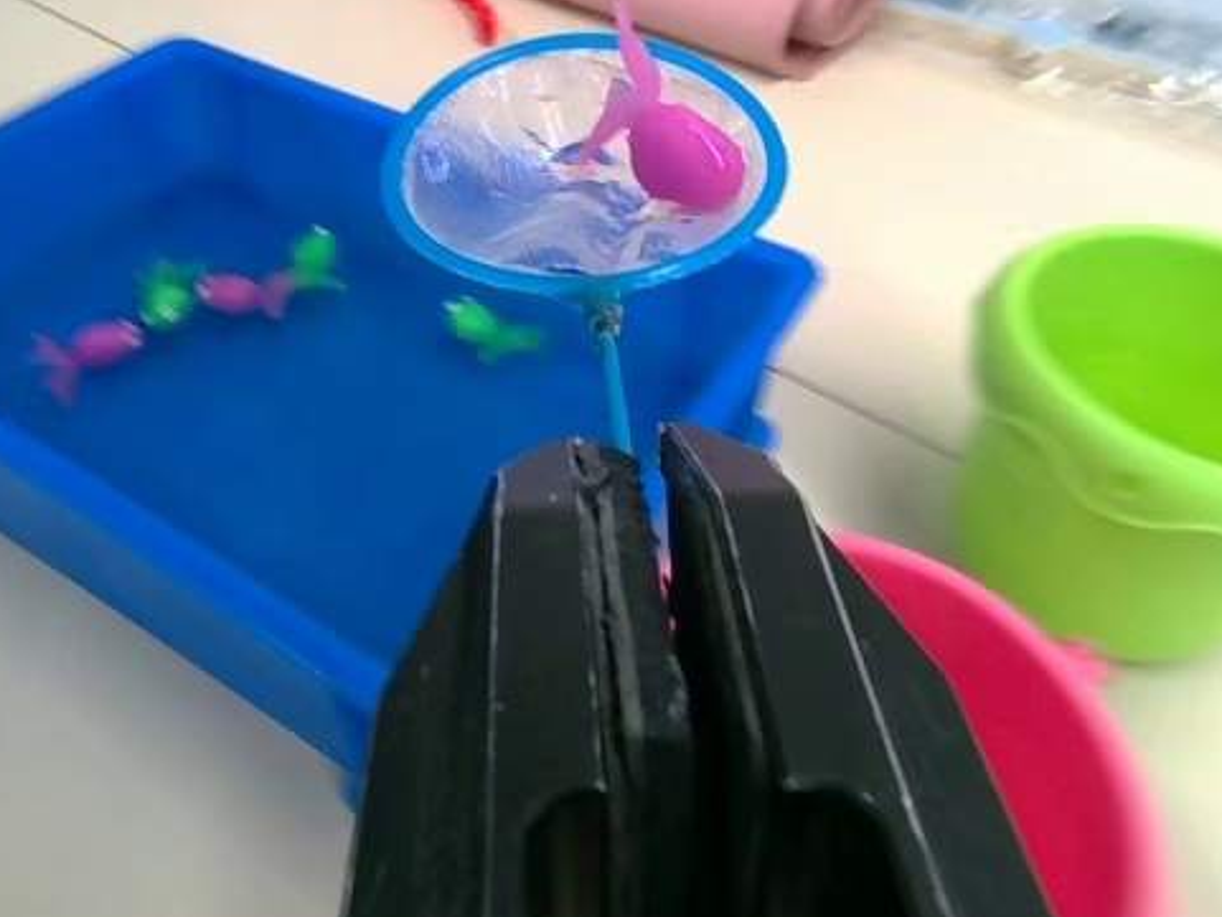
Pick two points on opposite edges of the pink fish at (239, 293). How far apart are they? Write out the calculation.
Real size ≈ 3.5 cm
Opposite edges: (196, 293), (293, 293)
Apparent size = 293 - 196 = 97 px
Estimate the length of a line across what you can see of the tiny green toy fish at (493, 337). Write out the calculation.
Real size ≈ 3.4 cm
Opposite edges: (445, 316), (529, 353)
Apparent size = sqrt((529 - 445)^2 + (353 - 316)^2) = 92 px
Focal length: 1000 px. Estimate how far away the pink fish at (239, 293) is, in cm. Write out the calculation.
Depth = focal length * real size / apparent size = 1000 * 3.5 / 97 = 36.1 cm
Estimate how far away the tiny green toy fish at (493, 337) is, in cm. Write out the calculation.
Depth = focal length * real size / apparent size = 1000 * 3.4 / 92 = 37.0 cm
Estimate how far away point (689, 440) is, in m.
0.087
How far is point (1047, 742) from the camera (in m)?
0.200
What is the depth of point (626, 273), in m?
0.180
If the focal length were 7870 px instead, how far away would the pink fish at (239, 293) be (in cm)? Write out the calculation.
Depth = focal length * real size / apparent size = 7870 * 3.5 / 97 = 284.0 cm
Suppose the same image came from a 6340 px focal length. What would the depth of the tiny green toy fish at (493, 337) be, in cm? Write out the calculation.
Depth = focal length * real size / apparent size = 6340 * 3.4 / 92 = 234.3 cm
